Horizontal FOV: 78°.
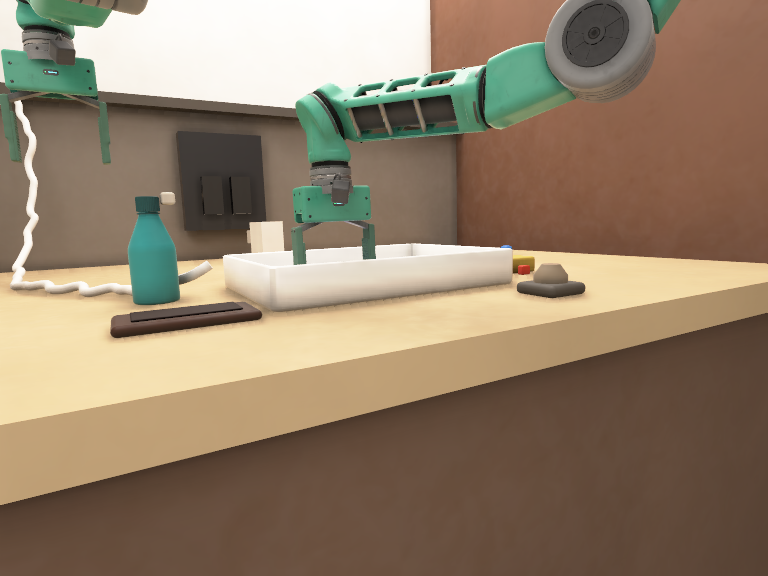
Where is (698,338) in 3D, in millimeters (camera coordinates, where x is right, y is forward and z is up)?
(489, 734, -78)

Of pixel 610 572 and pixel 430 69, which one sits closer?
pixel 610 572

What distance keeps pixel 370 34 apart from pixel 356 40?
0.075 m

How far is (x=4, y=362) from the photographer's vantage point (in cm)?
41.9

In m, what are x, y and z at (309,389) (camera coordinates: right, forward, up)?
(-0.060, 0.379, -0.081)

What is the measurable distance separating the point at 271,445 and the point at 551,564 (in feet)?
1.444

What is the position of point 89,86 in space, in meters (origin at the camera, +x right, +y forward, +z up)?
(-0.443, 0.711, 0.303)

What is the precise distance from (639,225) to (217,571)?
54.30 inches

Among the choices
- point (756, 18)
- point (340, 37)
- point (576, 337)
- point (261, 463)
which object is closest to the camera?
point (261, 463)

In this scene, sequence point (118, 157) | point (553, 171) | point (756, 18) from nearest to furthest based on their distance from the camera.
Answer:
point (756, 18) → point (118, 157) → point (553, 171)

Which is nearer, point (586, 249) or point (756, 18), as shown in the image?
point (756, 18)

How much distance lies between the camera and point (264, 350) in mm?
432

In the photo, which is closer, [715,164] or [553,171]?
[715,164]

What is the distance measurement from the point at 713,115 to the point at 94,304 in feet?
4.657

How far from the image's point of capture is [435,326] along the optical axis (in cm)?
50.6

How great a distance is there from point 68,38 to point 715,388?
114.6 centimetres

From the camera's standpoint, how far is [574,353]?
53.3cm

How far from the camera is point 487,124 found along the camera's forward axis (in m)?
0.579

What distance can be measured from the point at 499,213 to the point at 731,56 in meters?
0.867

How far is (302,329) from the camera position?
51.2 centimetres

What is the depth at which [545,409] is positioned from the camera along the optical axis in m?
0.579

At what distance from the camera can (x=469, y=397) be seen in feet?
1.696

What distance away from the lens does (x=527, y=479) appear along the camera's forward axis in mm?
577
